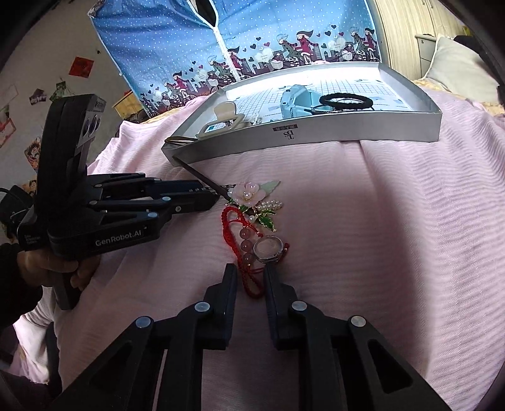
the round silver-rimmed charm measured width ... 19 mm
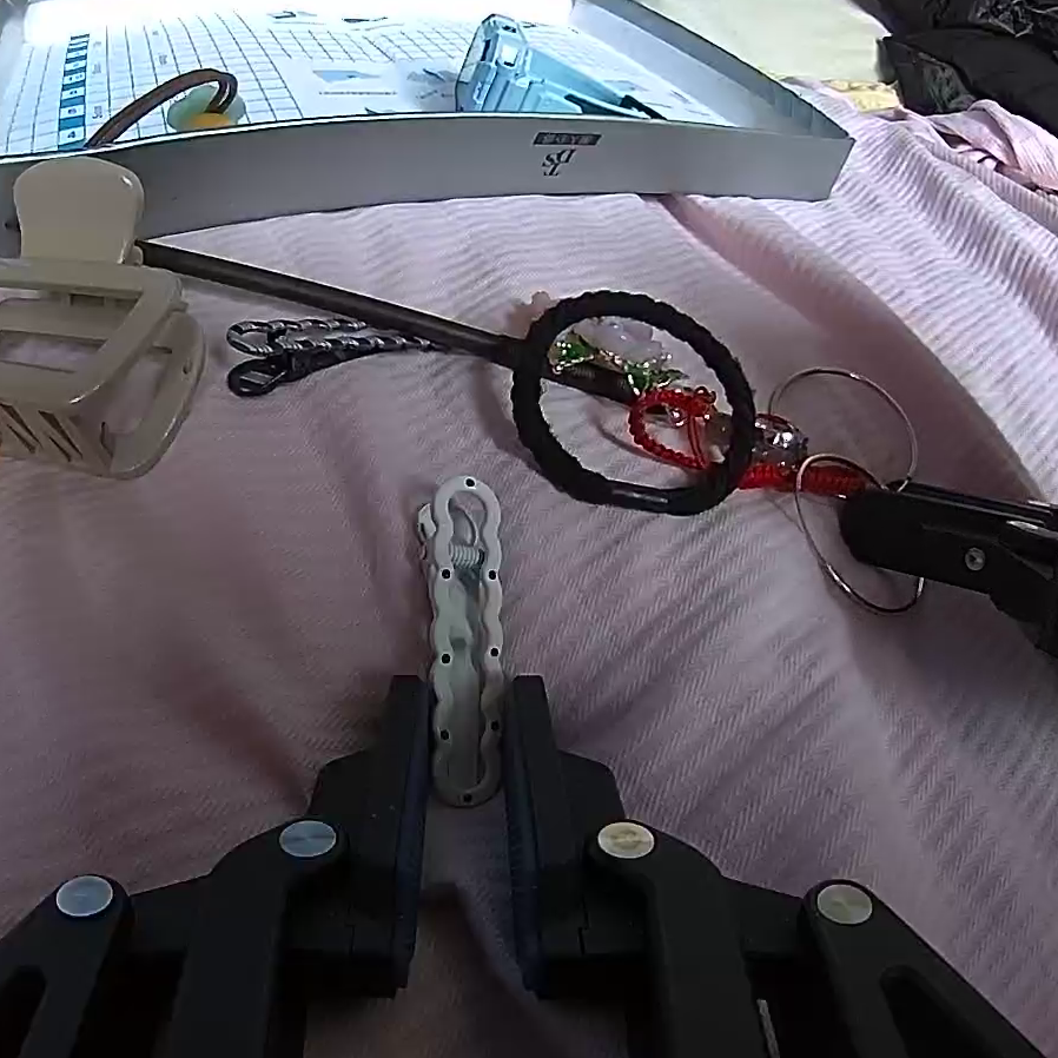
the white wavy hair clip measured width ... 12 mm
